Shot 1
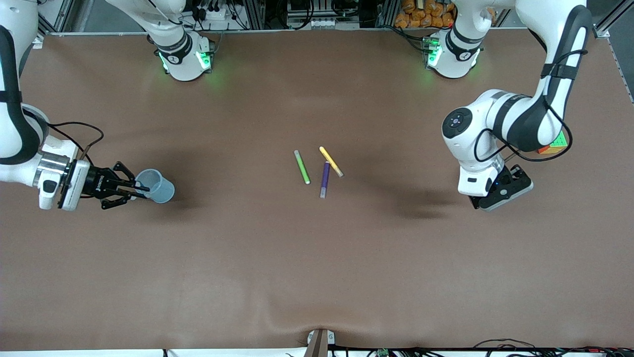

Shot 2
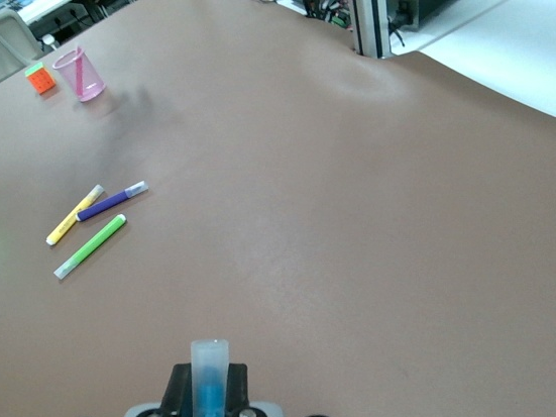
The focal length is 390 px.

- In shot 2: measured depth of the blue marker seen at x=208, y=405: 14cm
